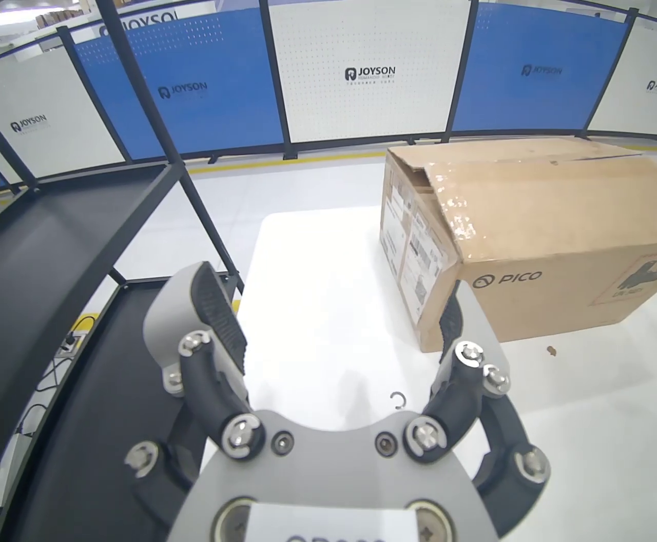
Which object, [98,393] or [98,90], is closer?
[98,393]

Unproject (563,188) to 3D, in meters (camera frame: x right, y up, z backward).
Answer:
(0.235, 0.085, -0.237)

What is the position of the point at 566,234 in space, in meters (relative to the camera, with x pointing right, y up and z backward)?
(0.204, 0.032, -0.205)

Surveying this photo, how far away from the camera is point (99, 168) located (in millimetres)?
2208

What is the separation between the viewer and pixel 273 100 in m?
1.996

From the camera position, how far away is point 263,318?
1.169 feet

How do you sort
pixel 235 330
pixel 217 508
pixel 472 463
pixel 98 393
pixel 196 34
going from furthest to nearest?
1. pixel 196 34
2. pixel 98 393
3. pixel 472 463
4. pixel 235 330
5. pixel 217 508

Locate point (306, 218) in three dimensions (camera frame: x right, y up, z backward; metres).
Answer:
(-0.059, 0.111, -0.519)

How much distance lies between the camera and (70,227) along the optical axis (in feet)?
1.179

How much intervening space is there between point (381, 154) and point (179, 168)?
2070mm

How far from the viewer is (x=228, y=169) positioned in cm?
222.6

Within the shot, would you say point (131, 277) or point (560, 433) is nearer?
point (560, 433)

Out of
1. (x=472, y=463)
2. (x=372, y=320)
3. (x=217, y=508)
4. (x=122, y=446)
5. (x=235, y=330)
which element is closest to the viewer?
(x=217, y=508)

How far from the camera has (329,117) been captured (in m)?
2.126

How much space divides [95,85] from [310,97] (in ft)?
5.584

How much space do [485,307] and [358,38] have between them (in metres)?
2.316

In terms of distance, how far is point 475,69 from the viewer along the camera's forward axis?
74.00 inches

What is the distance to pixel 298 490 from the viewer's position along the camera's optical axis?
0.051 meters

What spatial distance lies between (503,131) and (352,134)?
1.439 metres

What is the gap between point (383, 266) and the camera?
41.3 centimetres

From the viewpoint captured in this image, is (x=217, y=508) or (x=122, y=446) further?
(x=122, y=446)

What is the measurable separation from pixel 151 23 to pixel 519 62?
2835mm

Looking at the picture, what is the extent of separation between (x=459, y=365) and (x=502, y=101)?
2883 mm
